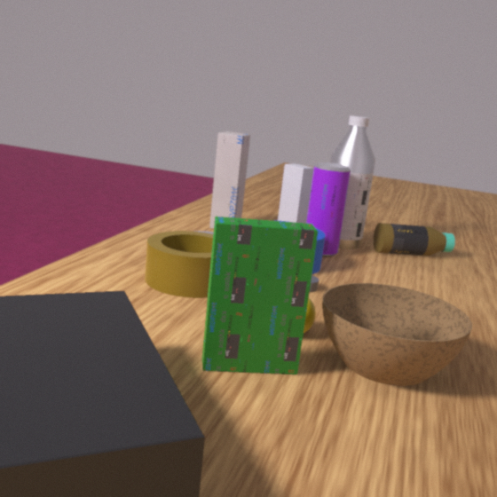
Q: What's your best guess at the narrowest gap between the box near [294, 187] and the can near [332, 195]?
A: Around 6 cm
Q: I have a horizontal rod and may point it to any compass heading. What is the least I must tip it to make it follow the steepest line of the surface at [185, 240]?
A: Around 90°
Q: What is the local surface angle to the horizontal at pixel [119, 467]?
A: Around 90°
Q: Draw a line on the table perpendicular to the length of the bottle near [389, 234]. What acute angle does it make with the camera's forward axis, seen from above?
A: Around 8°
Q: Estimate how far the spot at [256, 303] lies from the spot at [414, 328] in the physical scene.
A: Around 19 cm
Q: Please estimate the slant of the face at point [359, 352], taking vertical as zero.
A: Around 25°
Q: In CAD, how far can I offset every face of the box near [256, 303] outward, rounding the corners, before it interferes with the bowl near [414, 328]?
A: Around 2 cm
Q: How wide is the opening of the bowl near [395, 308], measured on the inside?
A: Around 13 cm
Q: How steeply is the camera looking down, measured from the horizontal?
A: Around 16°
